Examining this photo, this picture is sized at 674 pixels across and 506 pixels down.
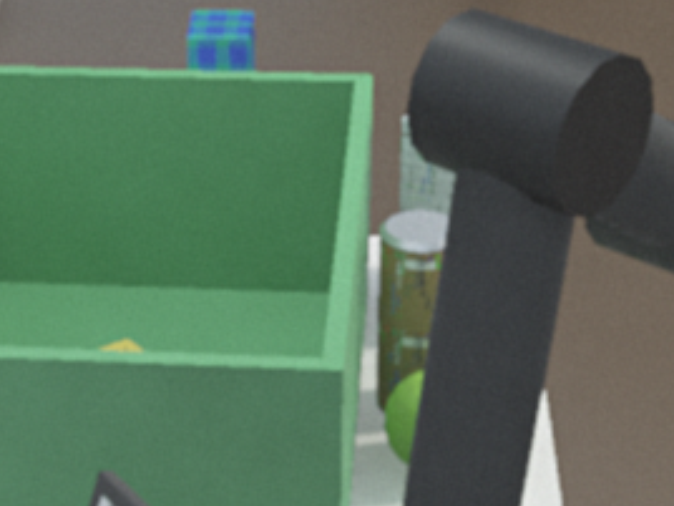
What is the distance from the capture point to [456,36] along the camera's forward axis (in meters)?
0.847

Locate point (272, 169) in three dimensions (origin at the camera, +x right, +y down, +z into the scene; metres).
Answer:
(-0.045, -0.059, 1.491)

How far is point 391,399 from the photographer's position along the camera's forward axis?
4.334 ft

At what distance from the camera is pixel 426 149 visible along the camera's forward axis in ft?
2.814

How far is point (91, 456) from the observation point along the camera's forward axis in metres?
1.146

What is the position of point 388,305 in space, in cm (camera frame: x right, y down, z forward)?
(3.3, 3.4, 134.7)

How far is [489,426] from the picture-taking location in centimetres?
87.3

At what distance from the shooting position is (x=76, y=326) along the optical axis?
1.488 m

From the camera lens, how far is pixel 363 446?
135.8 cm

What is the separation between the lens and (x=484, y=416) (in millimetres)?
872

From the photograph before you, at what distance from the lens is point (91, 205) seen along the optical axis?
4.957 feet
